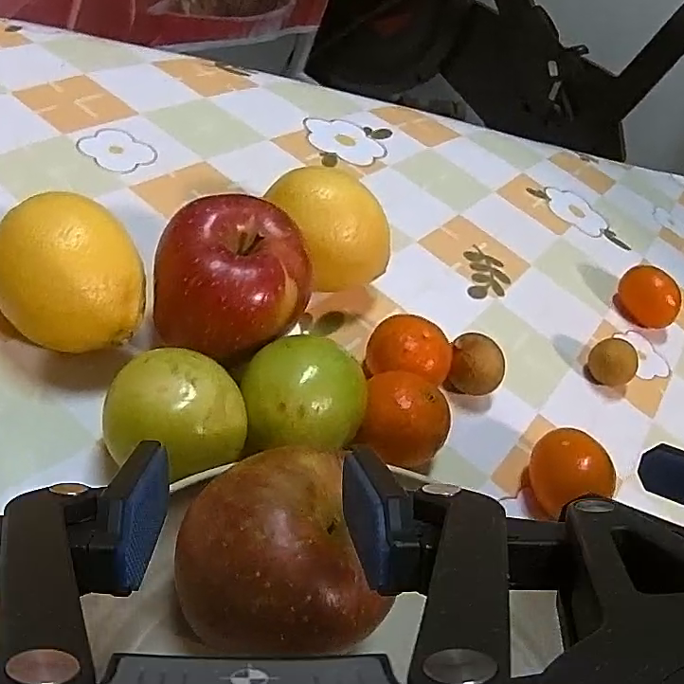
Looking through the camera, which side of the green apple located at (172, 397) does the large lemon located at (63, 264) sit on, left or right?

left

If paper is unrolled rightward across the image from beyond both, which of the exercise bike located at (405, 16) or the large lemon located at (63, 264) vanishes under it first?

the large lemon

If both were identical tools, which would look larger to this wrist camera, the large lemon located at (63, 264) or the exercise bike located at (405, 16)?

the large lemon

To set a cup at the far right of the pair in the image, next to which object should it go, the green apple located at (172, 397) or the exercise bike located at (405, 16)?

the exercise bike

